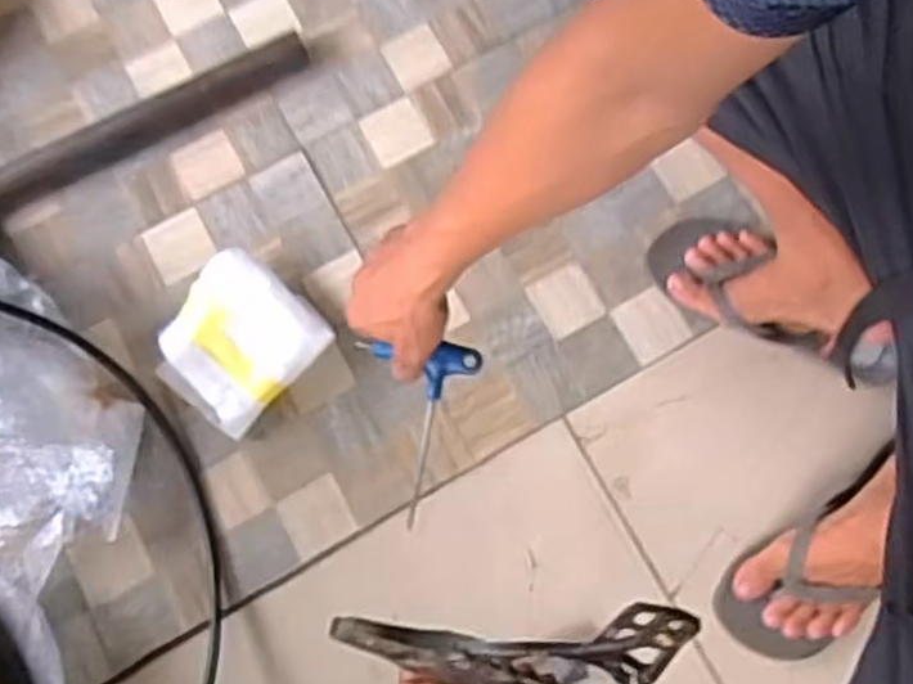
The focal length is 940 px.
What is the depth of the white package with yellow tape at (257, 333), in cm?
97.5
